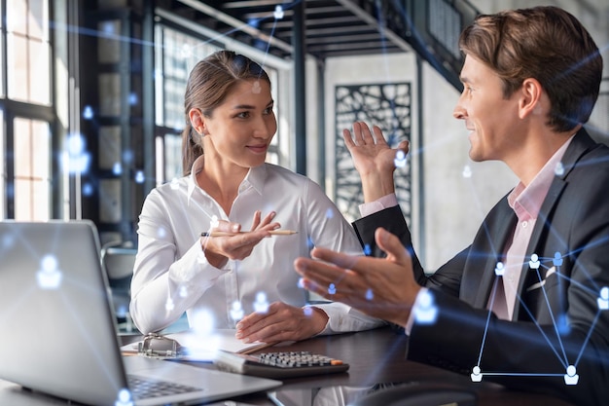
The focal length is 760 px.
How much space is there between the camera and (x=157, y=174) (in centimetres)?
695

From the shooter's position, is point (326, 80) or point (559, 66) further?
point (326, 80)

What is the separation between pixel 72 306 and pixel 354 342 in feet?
2.67

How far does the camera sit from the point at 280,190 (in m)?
2.13

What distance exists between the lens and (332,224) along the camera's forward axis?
81.7 inches

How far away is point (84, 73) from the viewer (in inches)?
236

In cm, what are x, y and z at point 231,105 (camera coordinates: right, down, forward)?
(-20, -27, 207)

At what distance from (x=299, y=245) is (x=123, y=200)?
14.4 ft

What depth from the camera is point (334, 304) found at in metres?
1.83

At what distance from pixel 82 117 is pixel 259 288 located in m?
4.39

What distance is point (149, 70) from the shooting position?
6336 millimetres

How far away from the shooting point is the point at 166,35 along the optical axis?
24.7 ft

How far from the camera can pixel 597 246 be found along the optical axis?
3.90 feet

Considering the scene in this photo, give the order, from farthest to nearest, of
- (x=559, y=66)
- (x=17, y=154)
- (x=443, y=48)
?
(x=443, y=48) > (x=17, y=154) > (x=559, y=66)

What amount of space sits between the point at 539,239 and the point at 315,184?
918 millimetres

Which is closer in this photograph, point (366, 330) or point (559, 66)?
point (559, 66)

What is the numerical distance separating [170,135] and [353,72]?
16.0 feet

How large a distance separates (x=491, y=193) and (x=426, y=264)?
143 cm

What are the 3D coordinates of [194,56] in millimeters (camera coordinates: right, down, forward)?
(-1174, -1551, 8031)

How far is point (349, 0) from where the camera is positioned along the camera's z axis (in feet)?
24.1

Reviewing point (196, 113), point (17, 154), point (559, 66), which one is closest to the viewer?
point (559, 66)

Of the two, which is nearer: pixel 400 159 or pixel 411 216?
pixel 400 159

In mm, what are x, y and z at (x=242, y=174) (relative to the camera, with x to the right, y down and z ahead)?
(-176, -80, 2150)
